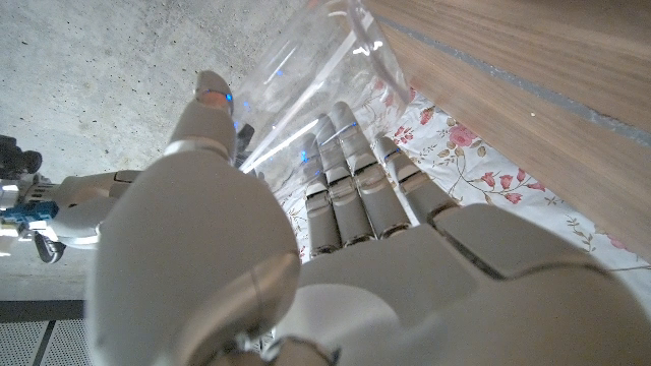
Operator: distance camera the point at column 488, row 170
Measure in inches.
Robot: About 17.7 inches.
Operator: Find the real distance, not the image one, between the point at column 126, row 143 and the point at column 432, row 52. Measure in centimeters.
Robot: About 79.7 centimeters.
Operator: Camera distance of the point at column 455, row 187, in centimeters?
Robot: About 48.8 centimeters.
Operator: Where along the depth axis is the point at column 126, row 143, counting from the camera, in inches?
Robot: About 25.8 inches.
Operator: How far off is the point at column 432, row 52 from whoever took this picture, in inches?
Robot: About 13.3 inches.
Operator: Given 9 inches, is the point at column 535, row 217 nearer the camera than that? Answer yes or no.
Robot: No.
